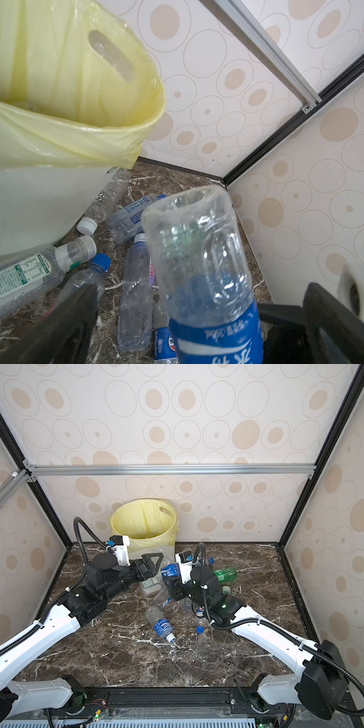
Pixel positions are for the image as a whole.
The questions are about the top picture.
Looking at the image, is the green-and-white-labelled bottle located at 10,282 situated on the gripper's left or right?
Left
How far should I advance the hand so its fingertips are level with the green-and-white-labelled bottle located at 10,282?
11.8 centimetres
